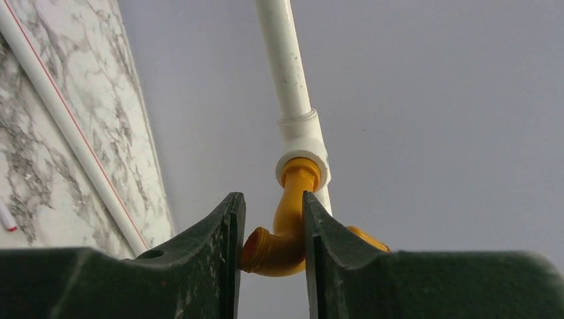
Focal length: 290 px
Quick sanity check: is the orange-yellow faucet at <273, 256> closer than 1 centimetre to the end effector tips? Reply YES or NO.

NO

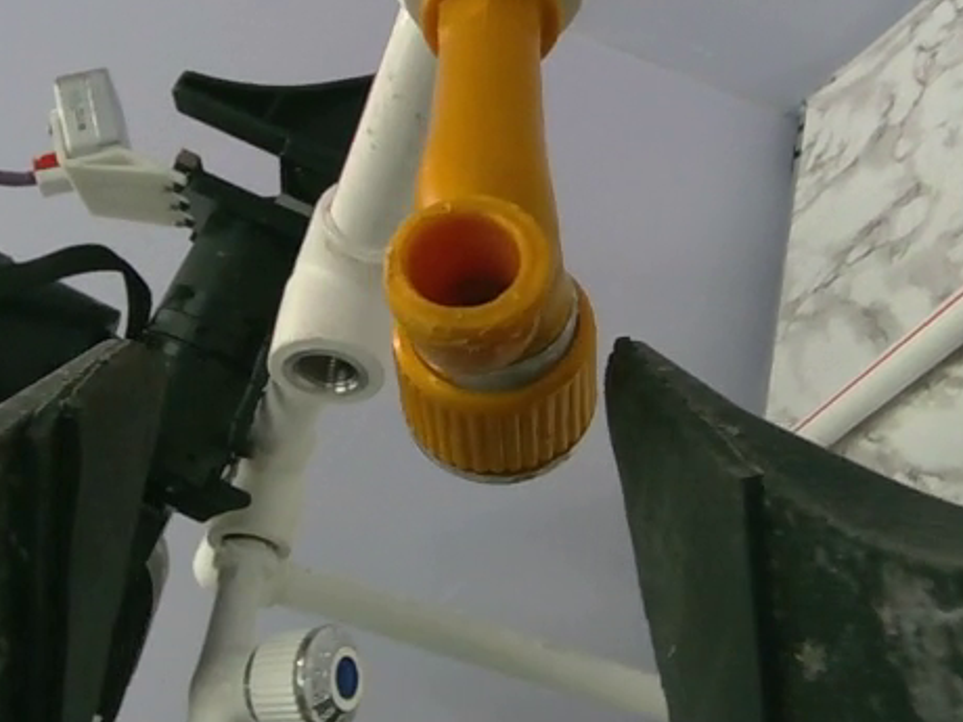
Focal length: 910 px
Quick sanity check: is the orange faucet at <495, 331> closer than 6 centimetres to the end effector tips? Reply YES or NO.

YES

